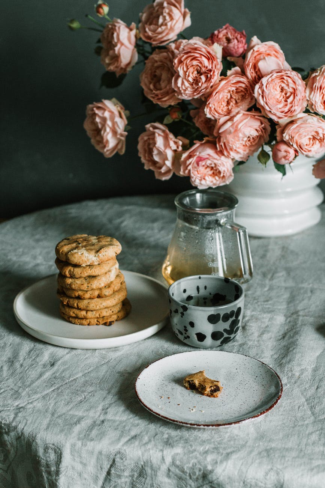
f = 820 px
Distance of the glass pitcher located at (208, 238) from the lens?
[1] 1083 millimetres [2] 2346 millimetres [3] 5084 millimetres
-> 1
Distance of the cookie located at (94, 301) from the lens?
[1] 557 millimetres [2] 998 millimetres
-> 2
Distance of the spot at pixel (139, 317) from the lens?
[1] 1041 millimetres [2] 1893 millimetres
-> 1
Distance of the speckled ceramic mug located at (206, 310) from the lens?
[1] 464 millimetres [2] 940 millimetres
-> 2
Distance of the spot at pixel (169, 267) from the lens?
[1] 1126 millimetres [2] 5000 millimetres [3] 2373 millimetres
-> 1
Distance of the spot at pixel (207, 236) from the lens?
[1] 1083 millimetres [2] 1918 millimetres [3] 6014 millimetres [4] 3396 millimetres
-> 1
